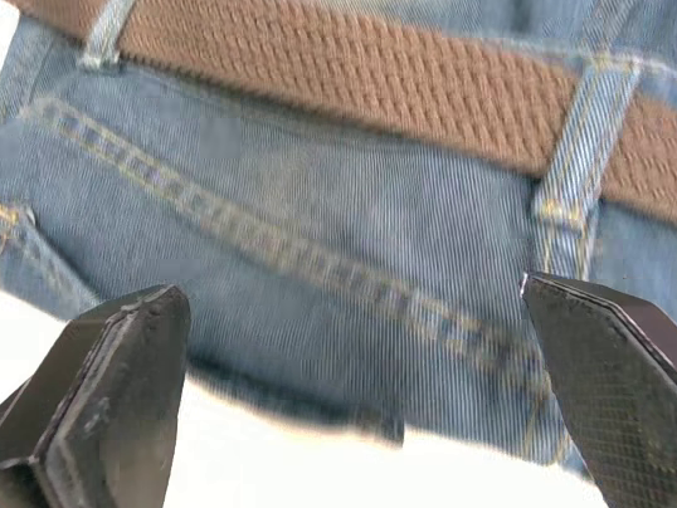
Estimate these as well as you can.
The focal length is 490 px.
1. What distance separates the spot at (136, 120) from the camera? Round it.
14 centimetres.
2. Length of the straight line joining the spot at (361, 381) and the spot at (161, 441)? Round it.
5 centimetres.
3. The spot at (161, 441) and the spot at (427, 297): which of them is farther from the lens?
The spot at (427, 297).
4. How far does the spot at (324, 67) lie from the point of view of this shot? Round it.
12 centimetres.
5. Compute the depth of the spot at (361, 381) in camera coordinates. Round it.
11 centimetres.
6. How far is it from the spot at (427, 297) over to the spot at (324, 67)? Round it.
6 centimetres.
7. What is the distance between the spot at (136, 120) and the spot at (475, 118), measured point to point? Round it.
9 centimetres.
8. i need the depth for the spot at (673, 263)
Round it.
12 centimetres.
